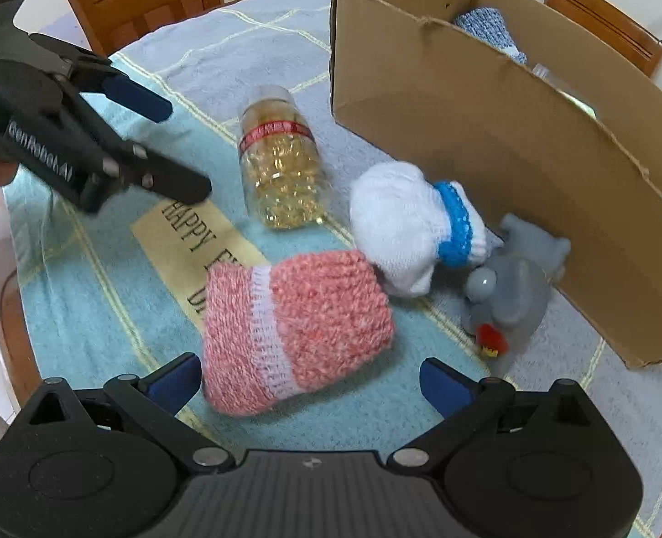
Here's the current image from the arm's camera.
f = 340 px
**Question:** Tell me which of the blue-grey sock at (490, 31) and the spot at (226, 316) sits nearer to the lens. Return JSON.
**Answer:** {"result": "spot at (226, 316)"}

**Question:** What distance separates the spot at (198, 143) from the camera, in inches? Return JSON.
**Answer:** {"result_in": 8.8}

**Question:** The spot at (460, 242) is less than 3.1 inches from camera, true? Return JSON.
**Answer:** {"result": false}

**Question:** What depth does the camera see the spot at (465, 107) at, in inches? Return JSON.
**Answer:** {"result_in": 5.7}

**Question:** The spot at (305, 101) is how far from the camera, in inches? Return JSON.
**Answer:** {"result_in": 9.7}

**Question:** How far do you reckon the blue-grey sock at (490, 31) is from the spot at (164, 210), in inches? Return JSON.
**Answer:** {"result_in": 12.6}

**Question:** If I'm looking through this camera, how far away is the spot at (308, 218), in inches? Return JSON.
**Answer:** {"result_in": 7.3}

